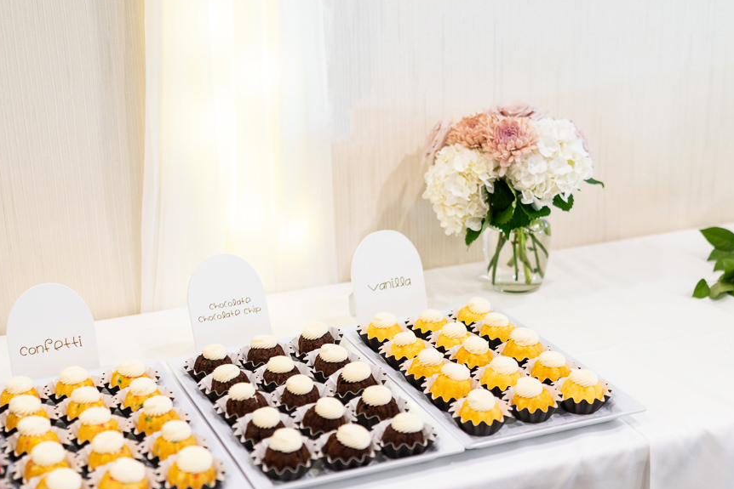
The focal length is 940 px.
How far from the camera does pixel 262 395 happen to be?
1.23m

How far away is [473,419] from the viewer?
1.17 metres

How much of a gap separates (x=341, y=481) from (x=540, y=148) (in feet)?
2.25

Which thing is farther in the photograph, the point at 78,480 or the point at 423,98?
the point at 423,98

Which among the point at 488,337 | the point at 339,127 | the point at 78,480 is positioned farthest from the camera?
the point at 339,127

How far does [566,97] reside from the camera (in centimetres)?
183

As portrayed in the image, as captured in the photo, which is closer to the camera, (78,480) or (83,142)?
(78,480)

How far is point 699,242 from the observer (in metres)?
1.95

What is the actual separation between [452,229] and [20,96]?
28.7 inches

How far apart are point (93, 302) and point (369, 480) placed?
2.35 feet

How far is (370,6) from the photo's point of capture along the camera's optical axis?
164 centimetres

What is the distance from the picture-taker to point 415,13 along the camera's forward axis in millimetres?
1667

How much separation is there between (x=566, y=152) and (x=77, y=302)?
812 millimetres

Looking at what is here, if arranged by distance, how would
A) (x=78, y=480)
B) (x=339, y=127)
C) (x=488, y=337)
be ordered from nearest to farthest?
(x=78, y=480) < (x=488, y=337) < (x=339, y=127)

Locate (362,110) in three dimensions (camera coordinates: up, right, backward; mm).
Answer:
(240, -9, -1689)

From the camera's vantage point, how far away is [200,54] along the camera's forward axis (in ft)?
4.93

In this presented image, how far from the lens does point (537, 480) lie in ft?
3.74

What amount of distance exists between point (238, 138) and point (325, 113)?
0.16m

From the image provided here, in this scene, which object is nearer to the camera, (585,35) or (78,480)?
(78,480)

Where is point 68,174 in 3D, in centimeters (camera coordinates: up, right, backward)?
(11, -49, -154)

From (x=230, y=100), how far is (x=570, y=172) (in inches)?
22.5

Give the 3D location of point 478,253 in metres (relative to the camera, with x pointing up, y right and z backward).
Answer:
(-0.02, 0.22, -1.87)

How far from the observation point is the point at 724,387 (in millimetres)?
1336
